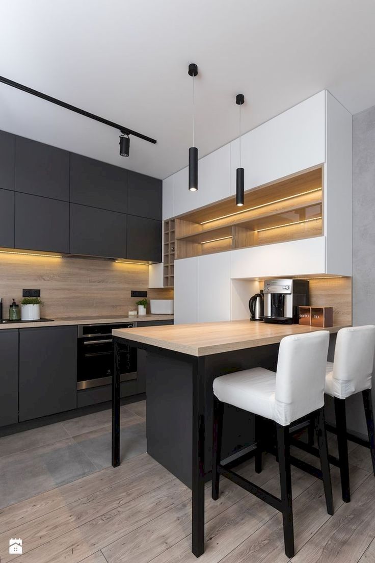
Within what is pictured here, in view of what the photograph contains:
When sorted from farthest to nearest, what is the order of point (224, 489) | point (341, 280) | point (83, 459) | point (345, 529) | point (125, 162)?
point (125, 162), point (341, 280), point (83, 459), point (224, 489), point (345, 529)

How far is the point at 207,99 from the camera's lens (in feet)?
7.80

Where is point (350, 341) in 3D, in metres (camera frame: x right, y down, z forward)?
(0.89, 0.33, 1.69)

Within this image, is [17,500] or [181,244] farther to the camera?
[181,244]

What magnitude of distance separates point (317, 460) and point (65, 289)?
9.46 feet

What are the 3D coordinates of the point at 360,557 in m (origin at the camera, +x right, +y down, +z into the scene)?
(0.75, 1.20, 1.35)

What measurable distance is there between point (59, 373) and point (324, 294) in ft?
8.10

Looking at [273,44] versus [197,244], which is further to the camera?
[197,244]

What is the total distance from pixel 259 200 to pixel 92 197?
1772 millimetres

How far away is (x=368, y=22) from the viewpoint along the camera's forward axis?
1.72 metres

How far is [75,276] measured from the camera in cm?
360

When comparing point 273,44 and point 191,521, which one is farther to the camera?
point 273,44

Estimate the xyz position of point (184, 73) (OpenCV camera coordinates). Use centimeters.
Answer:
(-2, -141, 210)

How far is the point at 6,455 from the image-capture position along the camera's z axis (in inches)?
88.9

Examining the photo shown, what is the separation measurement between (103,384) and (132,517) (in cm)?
164

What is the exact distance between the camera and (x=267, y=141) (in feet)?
8.73

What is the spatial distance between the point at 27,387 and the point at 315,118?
3.17 m

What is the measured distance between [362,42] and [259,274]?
5.50 ft

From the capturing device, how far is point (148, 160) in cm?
344

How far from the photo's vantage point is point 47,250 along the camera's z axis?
3076 millimetres

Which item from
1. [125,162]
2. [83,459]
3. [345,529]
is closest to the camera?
[345,529]

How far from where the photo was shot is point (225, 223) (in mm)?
3525

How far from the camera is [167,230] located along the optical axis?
3982 millimetres
